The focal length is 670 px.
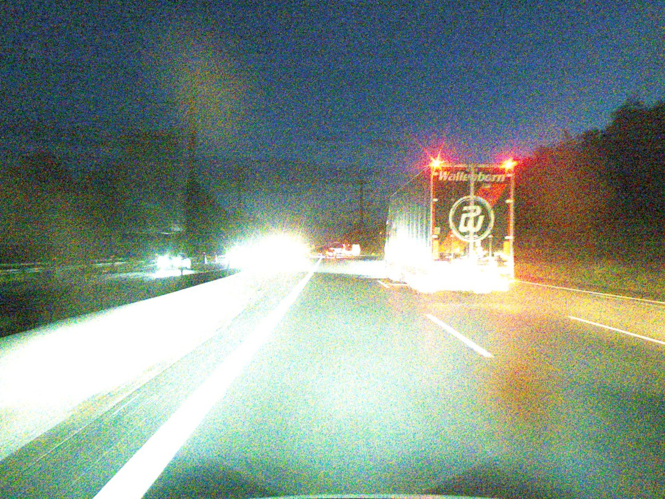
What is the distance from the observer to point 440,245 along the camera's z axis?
739 inches

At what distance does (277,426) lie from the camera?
231 inches

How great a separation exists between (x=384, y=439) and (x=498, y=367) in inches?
152

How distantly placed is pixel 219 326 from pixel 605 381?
7.88 m

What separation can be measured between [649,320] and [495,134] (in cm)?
648

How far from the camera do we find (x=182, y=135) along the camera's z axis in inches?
547

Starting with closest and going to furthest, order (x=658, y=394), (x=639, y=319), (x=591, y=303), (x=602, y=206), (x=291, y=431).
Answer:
(x=291, y=431) < (x=658, y=394) < (x=639, y=319) < (x=591, y=303) < (x=602, y=206)

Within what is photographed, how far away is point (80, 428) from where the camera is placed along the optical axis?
18.9ft

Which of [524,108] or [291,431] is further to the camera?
[524,108]

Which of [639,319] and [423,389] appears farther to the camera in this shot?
[639,319]

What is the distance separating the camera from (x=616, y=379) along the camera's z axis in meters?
8.29

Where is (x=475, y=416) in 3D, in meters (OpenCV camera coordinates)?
(1.34, 1.49, 6.29)

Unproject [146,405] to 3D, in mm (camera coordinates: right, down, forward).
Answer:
(-1811, 1445, 6585)

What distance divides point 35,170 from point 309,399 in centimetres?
7855

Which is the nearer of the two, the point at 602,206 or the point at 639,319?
the point at 639,319

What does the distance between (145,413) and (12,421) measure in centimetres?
134

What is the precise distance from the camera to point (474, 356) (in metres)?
10.0

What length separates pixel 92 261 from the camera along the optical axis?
64.6 metres

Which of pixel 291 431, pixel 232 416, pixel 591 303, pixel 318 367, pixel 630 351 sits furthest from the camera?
pixel 591 303

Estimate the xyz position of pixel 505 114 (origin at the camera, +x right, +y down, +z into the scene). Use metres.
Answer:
(4.90, -3.65, 18.91)

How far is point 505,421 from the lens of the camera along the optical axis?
6129 millimetres

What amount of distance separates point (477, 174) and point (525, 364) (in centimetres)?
1046

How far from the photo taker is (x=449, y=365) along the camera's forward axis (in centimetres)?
916
